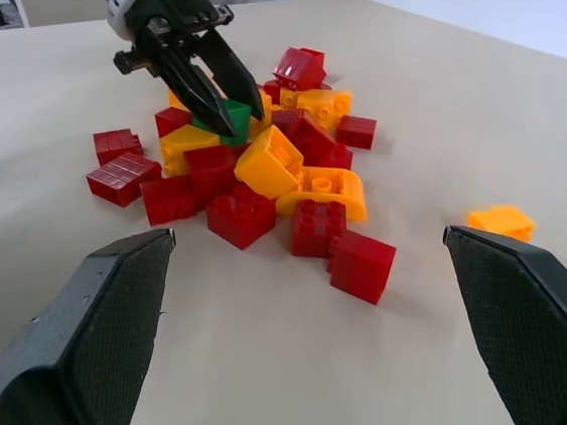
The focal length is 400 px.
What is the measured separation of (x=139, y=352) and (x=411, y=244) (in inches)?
8.08

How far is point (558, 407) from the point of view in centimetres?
6.2

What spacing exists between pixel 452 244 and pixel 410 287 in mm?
132

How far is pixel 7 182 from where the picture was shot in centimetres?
30.6

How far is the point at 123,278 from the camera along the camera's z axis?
73 mm

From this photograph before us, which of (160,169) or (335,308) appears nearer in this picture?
(335,308)

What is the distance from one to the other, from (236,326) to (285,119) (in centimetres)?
16.8

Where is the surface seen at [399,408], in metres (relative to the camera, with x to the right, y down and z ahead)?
(0.050, 0.085, 0.169)

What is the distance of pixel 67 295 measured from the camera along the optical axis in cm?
6.7

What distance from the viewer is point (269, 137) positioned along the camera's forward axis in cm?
25.2

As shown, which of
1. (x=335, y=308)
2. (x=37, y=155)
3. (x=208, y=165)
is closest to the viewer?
(x=335, y=308)

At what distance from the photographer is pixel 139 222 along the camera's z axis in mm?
268

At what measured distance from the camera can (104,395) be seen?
0.065 meters

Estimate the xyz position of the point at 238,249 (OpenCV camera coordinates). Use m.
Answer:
(-0.028, 0.023, 0.249)

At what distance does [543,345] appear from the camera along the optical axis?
6.5cm

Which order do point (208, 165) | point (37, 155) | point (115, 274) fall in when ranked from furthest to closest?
1. point (37, 155)
2. point (208, 165)
3. point (115, 274)

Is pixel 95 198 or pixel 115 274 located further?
pixel 95 198

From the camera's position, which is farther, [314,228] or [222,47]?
[222,47]

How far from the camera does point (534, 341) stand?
0.067m

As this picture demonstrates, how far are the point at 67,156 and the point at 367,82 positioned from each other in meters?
0.330

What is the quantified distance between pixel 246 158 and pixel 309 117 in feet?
0.272

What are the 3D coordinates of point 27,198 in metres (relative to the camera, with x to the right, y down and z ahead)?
(-0.185, -0.010, 0.290)

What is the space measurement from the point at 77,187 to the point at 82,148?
61 millimetres
